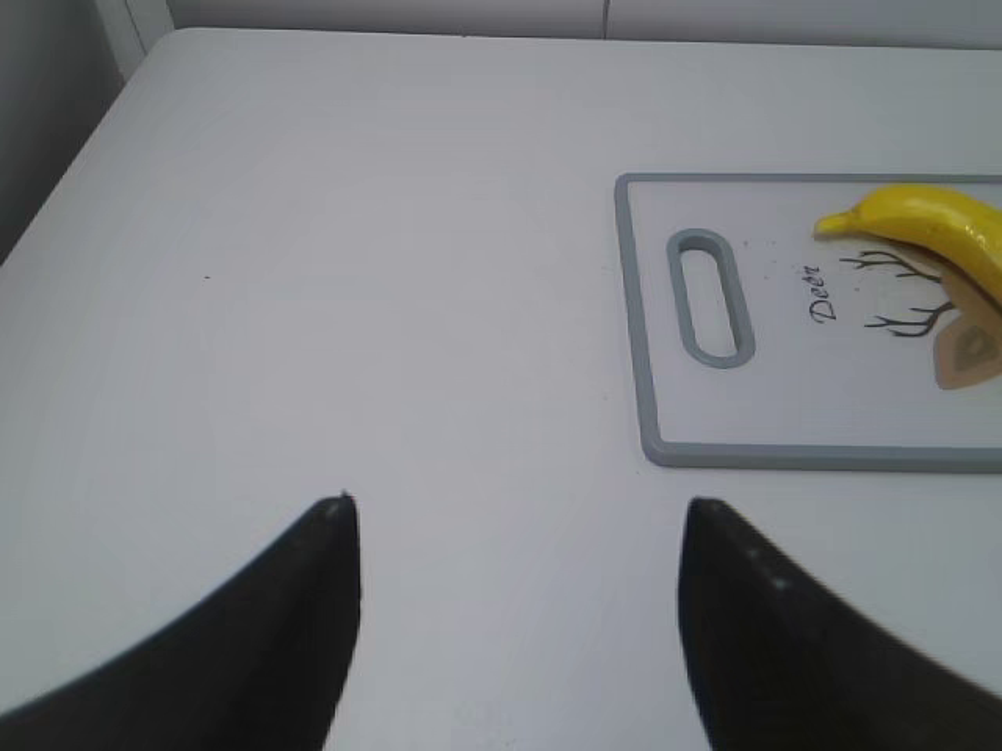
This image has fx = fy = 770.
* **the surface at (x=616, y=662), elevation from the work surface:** 0.0 centimetres
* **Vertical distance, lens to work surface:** 33.3 centimetres
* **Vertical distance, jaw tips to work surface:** 21.9 centimetres
